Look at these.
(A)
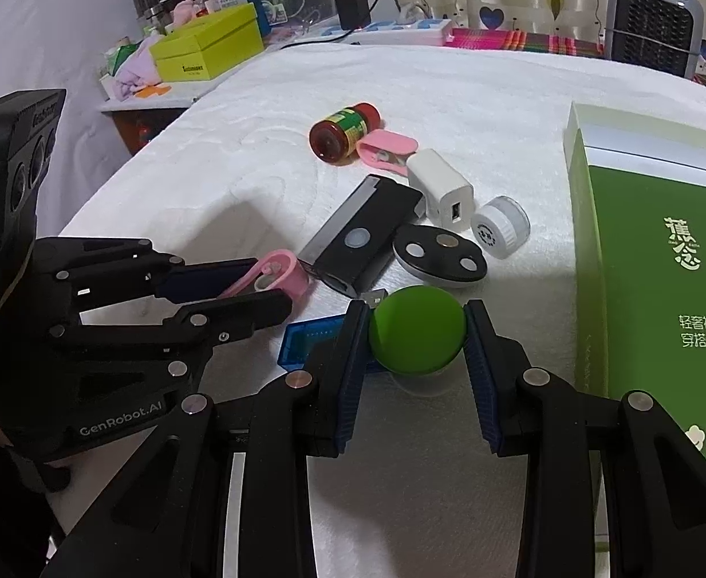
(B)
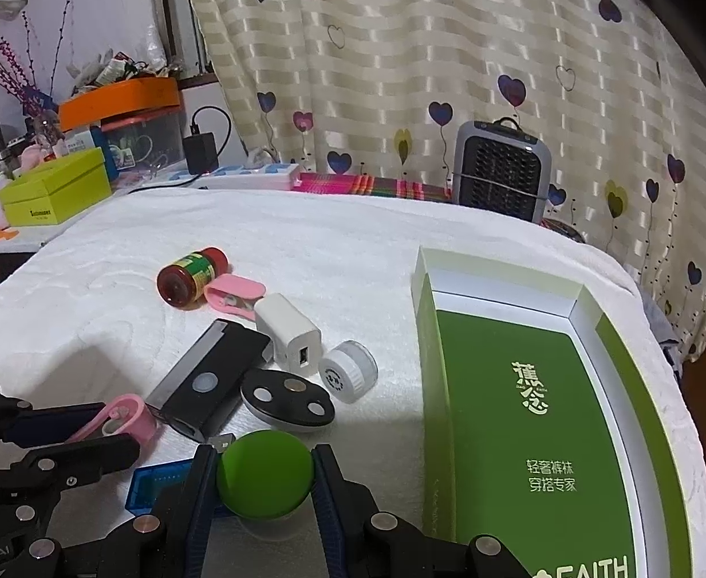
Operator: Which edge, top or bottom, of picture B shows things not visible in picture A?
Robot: Top.
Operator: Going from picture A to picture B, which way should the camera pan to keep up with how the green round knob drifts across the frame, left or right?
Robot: Left.
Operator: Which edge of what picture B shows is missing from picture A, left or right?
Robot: Right.
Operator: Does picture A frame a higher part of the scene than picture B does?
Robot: No.
